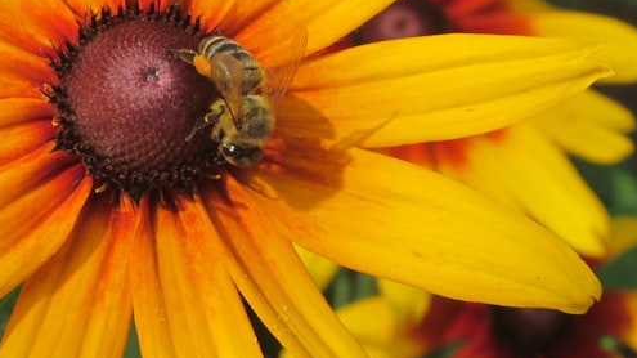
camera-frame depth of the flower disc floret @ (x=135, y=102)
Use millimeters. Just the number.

206

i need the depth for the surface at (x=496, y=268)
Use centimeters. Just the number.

19.7

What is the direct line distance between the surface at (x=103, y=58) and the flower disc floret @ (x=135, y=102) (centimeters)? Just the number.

0.6

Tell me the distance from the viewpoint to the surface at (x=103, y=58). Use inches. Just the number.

8.2

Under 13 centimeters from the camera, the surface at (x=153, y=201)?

no

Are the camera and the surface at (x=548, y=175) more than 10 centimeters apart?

yes

